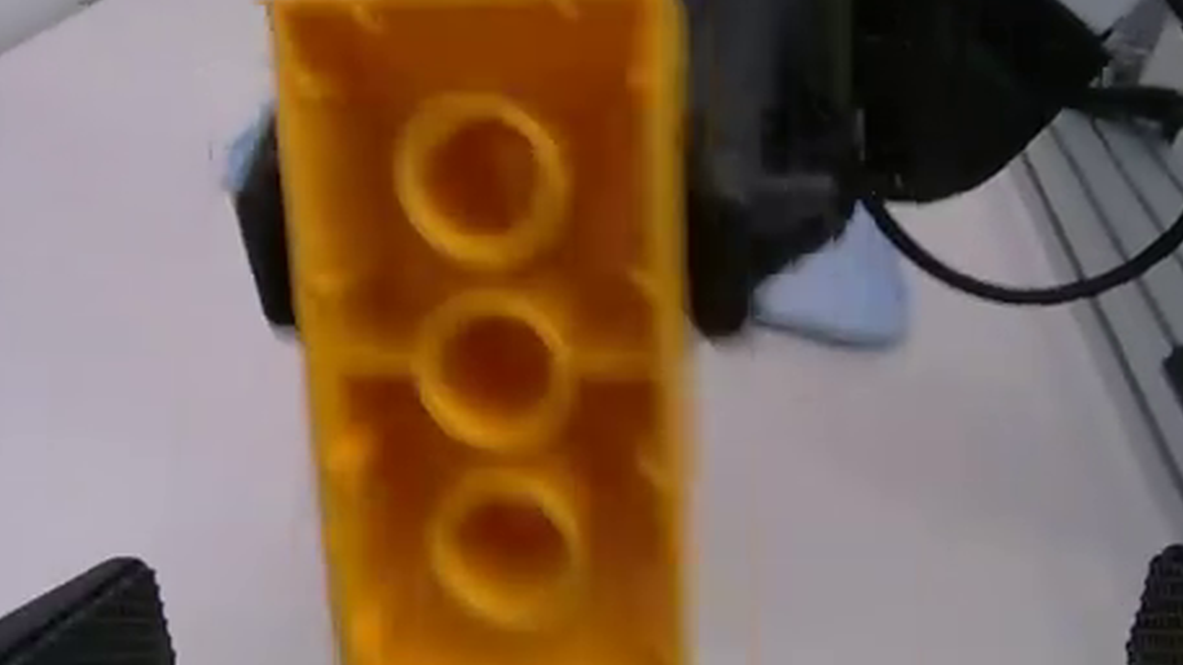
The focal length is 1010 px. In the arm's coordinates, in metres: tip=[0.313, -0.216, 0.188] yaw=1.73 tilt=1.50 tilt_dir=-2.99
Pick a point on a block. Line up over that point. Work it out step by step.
Block: at (480, 128)
Where the gripper would land: (653, 609)
Offset right in the image ≈ -0.021 m
Offset up in the image ≈ 0.007 m
Image right, in the arm's axes = (cos(yaw), sin(yaw)) = (cos(1.73), sin(1.73)) = (-0.159, 0.987)
Image up, in the arm's axes = (-sin(yaw), cos(yaw)) = (-0.987, -0.159)
Move = offset right × image right + offset up × image up = -0.021 × (-0.159, 0.987) + 0.007 × (-0.987, -0.159) = (-0.004, -0.022) m
Target = tip + move = (0.313, -0.216) + (-0.004, -0.022) = (0.309, -0.238) m
Distance to move = √((-0.004)² + (-0.022)²) = 0.022 m
Lined up before moving (within 0.02 m)? 0.022 ≥ 0.02, so no
